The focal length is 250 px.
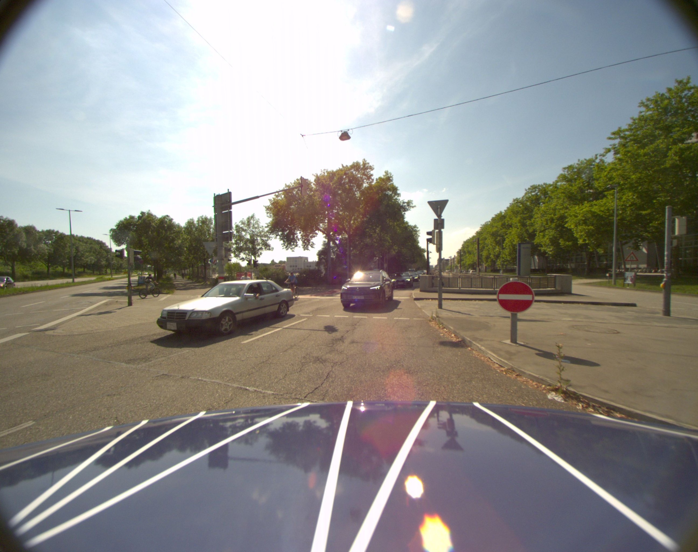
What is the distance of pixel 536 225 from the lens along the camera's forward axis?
4164cm

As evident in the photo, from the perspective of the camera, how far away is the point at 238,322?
6848 mm

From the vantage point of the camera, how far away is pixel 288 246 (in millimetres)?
30583

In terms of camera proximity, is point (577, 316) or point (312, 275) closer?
point (577, 316)

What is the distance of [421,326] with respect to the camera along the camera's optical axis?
737 centimetres

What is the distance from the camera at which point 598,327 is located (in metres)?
6.14

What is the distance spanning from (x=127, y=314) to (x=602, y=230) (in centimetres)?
3671

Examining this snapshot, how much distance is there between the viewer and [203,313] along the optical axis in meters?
6.06

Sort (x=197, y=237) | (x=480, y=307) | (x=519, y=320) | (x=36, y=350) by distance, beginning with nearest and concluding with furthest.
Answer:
(x=519, y=320) < (x=36, y=350) < (x=480, y=307) < (x=197, y=237)

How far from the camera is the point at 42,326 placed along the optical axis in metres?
8.79

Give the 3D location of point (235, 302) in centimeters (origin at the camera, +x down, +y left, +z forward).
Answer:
(67, 329, 701)

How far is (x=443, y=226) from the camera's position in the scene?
987 centimetres

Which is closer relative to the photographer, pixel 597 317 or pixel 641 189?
pixel 597 317

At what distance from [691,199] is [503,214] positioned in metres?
44.4

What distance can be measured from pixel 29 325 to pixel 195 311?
8.52m

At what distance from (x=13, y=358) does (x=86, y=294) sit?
23264 millimetres

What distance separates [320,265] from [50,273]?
7440cm

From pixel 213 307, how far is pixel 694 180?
3616 cm

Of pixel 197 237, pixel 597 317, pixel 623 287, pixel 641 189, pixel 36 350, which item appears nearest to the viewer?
pixel 36 350

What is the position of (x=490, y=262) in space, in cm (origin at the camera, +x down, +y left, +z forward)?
(-511, -4393, 7692)

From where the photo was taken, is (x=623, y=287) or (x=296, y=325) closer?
(x=296, y=325)

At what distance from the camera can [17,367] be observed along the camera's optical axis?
4.75m

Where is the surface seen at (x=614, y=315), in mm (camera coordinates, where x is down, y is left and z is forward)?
(1283, -9185, 8524)
